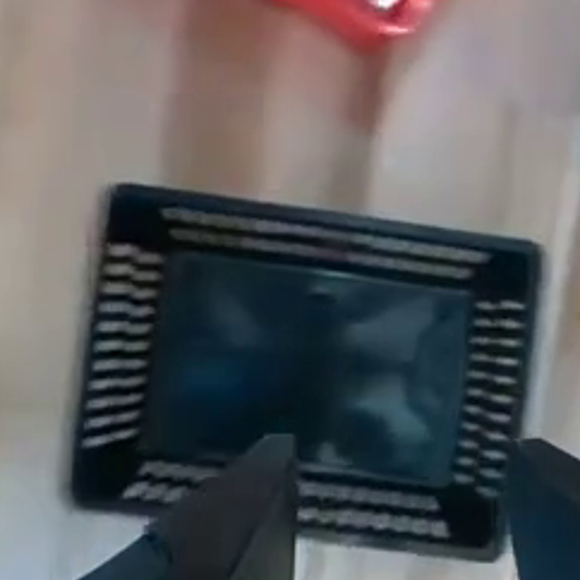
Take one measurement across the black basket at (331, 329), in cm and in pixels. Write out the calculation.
Real span ≈ 15.6 cm
Opposite edges: (87, 342), (524, 401)
Span in pixels = √((524 − 87)² + (401 − 342)²) = 441 px
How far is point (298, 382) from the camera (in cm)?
32.5
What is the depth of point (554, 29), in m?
0.331
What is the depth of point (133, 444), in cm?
31.0
